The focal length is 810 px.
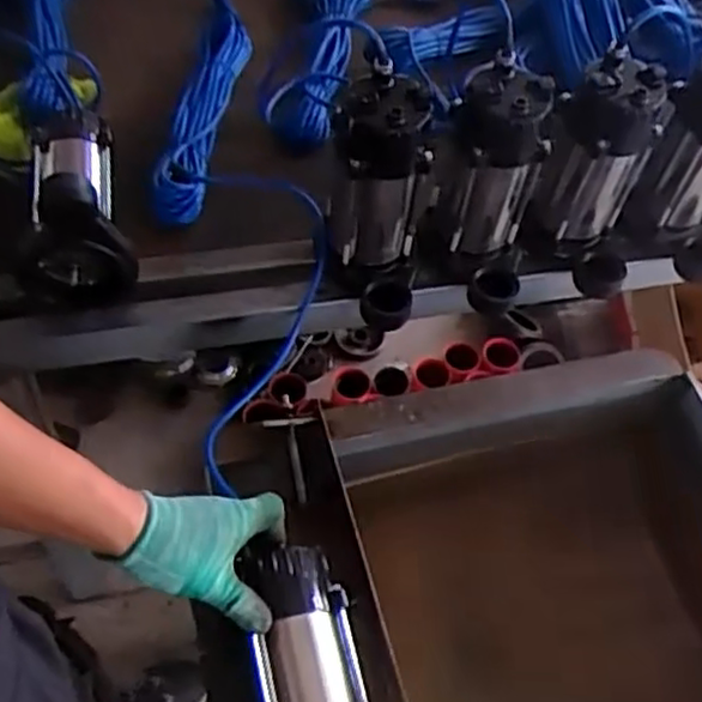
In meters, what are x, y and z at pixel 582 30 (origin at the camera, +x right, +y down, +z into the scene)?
(0.331, -0.458, 1.157)

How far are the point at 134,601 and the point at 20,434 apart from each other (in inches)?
38.63

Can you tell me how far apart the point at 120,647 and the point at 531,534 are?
80.5 cm

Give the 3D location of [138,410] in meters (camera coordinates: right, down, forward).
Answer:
(-0.437, 0.122, 1.672)

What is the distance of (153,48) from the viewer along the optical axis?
3.403 ft

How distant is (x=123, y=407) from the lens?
1660 millimetres

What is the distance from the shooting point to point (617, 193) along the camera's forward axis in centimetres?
92.8

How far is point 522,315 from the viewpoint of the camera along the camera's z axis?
1837 mm

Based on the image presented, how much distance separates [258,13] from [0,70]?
350 mm

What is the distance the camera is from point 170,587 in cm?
59.1

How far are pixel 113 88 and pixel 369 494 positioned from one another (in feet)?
1.938

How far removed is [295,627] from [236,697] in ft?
0.297

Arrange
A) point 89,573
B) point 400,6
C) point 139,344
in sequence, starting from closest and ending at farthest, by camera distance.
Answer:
point 139,344, point 400,6, point 89,573

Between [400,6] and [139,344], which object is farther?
[400,6]

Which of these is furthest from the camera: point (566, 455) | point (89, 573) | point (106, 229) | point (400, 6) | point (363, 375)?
point (363, 375)

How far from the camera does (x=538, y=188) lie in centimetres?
91.4

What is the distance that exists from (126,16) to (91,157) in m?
0.288

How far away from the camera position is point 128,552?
0.574 m

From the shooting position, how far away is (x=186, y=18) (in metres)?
1.056

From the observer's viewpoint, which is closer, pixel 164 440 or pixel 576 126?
pixel 576 126

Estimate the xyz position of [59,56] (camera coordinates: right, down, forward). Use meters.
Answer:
(-0.336, -0.339, 0.937)

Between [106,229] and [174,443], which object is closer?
[106,229]

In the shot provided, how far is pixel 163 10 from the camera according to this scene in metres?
1.073
